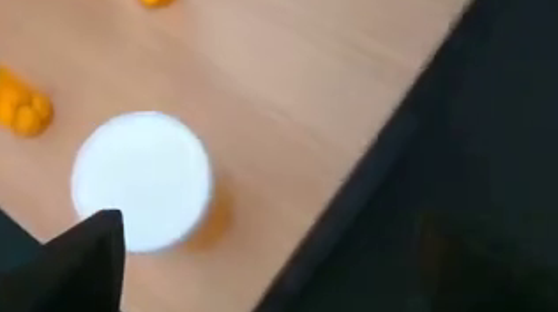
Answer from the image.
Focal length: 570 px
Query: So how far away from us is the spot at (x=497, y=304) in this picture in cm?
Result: 8.3 centimeters
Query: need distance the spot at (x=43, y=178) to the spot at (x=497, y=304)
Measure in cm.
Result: 21.2 centimeters
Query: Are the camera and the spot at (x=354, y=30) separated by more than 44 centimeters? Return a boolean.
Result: false
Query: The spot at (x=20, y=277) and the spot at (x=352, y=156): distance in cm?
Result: 18.0 centimeters
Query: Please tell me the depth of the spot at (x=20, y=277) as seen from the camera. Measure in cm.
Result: 7.3 centimeters
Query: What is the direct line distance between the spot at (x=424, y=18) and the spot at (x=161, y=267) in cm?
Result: 15.4 centimeters
